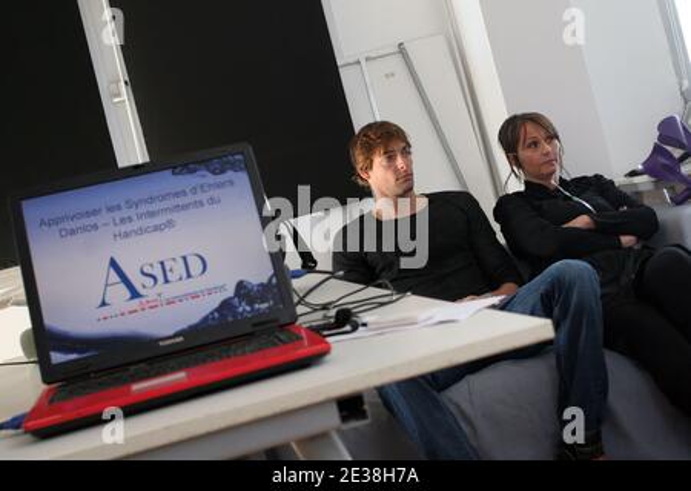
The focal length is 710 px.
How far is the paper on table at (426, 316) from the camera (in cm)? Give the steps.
Edge pixels: (327, 340), (503, 297)
Physical span across the view ≈ 28.5 cm
Span in pixels = √((503 - 327)² + (340 - 297)²) = 181 px
Distance from the camera = focal length × physical span / span in pixels = 710 × 28.5 / 181 = 111.8 cm
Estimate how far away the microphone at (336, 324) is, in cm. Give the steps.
Edge pixels: (315, 332), (355, 312)
Physical span across the view ≈ 7.8 cm
Span in pixels = √((355 - 315)² + (332 - 312)²) = 45 px
Distance from the camera = focal length × physical span / span in pixels = 710 × 7.8 / 45 = 123.1 cm
